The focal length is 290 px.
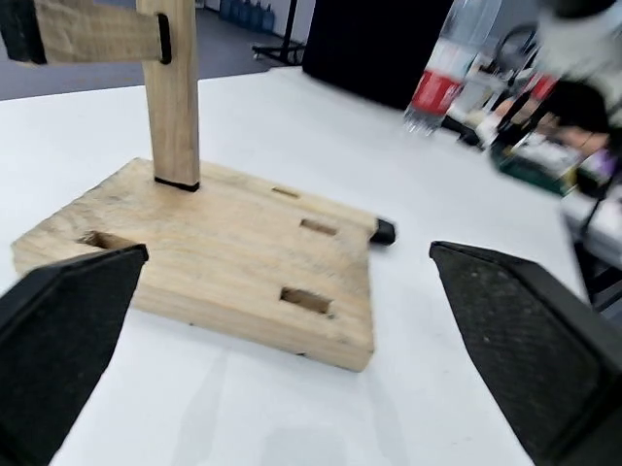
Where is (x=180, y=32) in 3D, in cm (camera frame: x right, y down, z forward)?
(-7.5, -12.2, 16.7)

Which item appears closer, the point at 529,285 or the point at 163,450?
the point at 529,285

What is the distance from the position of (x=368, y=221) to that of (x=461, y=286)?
7.03 inches

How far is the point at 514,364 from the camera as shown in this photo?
6.2 centimetres

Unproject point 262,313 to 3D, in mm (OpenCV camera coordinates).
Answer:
(-27, 37, 163)

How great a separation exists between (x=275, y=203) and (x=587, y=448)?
0.721 feet

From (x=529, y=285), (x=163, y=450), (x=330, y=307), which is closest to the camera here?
(x=529, y=285)

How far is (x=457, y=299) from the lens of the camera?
0.08 meters

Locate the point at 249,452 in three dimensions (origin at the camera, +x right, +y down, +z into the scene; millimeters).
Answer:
(-29, 95, 135)

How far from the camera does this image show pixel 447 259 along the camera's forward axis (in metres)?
0.09

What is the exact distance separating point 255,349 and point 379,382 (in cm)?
7.7

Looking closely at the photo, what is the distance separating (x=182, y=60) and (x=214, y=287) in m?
0.14

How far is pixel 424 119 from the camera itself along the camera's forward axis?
60.2cm

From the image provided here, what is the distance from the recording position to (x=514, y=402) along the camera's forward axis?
0.06 metres

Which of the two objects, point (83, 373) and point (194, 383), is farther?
point (194, 383)

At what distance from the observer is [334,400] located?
162 millimetres

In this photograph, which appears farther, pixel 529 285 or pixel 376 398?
pixel 376 398

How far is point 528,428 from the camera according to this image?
0.06 metres

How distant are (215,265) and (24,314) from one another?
0.12 metres

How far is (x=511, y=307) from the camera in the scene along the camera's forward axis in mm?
63

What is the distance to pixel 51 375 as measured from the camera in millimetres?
60

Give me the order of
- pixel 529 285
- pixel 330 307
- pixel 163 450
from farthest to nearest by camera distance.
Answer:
pixel 330 307 > pixel 163 450 > pixel 529 285

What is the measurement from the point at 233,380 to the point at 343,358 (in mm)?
61
